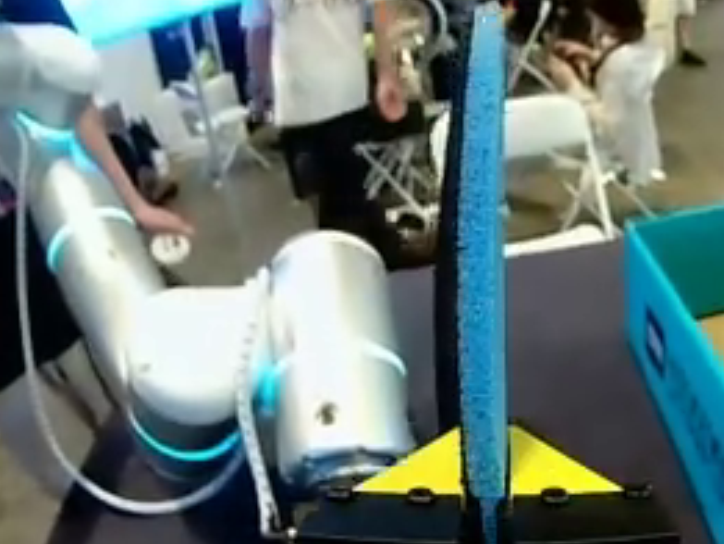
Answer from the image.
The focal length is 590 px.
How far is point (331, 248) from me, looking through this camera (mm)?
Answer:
452 millimetres
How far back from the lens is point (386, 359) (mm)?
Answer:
409 millimetres
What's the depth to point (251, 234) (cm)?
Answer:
321.9 centimetres
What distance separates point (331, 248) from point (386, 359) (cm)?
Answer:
9.9 centimetres
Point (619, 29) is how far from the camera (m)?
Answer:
1.682 metres
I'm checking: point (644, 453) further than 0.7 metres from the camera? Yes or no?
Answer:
No
